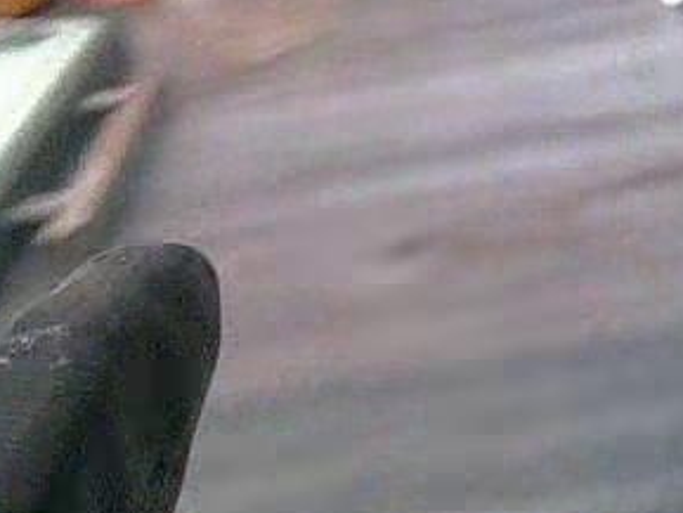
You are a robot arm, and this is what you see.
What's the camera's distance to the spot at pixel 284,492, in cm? 21.9 cm
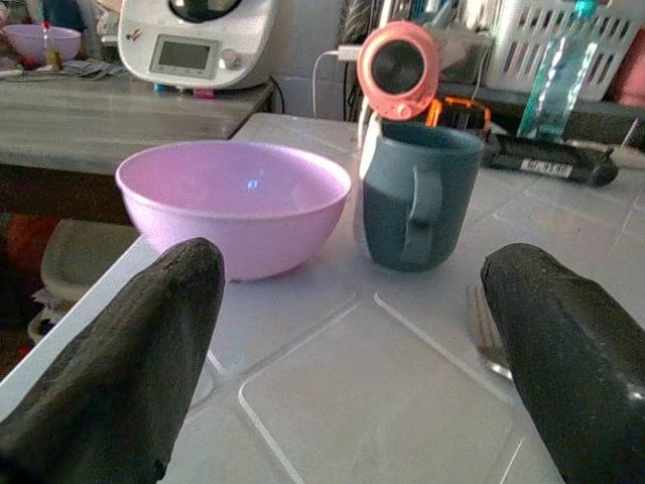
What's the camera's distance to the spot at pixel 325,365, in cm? 19.4 cm
